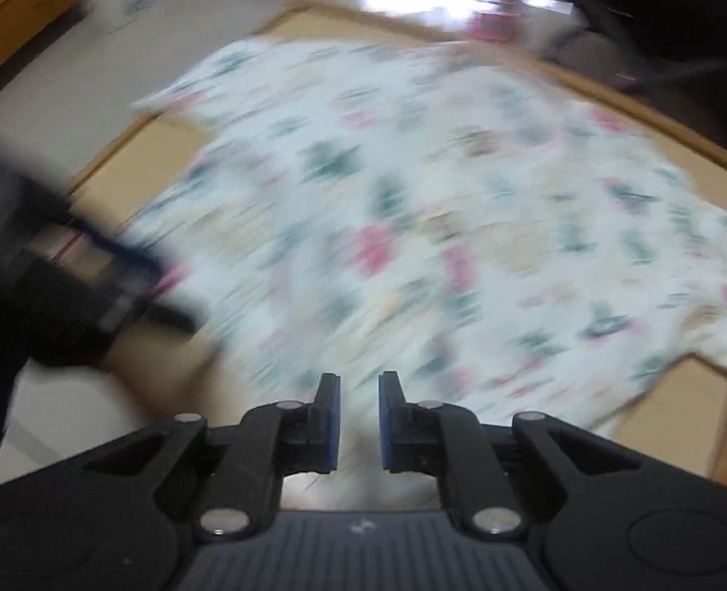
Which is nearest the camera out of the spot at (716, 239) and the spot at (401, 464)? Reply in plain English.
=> The spot at (401, 464) is nearer the lens.
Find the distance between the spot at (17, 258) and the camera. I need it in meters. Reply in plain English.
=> It's roughly 0.120 metres from the lens.
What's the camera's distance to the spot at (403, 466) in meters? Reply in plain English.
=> 0.095 metres or so.
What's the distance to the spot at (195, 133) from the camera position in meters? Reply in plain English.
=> Close to 0.327 metres.
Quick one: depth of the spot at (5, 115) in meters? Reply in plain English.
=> Approximately 1.214 metres.
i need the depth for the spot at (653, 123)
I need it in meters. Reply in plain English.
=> Roughly 0.300 metres from the viewpoint.
